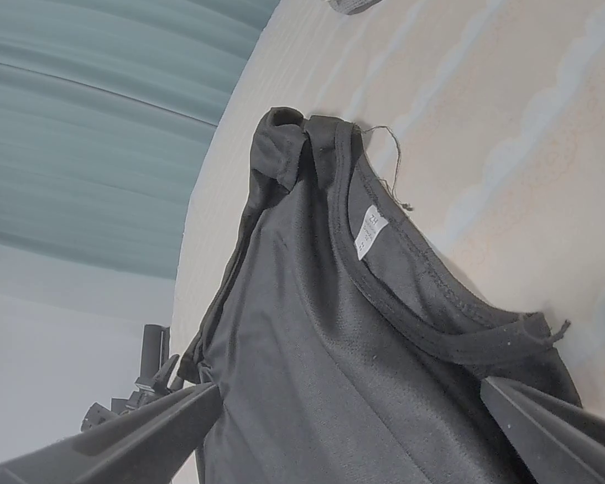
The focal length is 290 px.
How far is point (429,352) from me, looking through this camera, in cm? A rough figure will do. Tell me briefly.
The range from the camera to point (429,352) is 11 cm.
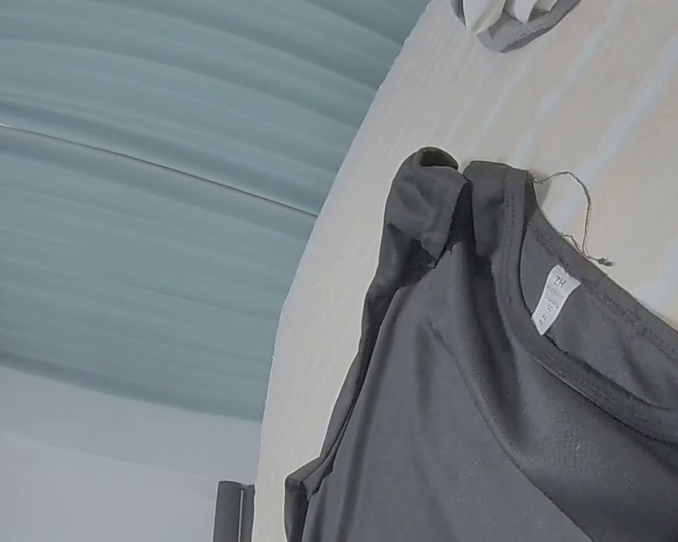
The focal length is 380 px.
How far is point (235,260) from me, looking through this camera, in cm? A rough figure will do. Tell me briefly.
The range from the camera to point (235,260) is 195 cm.
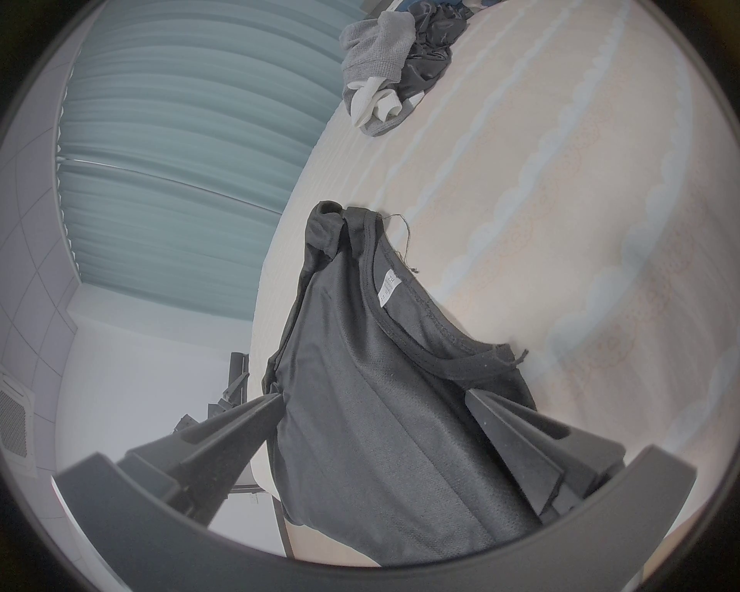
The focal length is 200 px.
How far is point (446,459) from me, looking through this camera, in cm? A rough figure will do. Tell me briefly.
The range from the camera to point (446,459) is 9 cm.
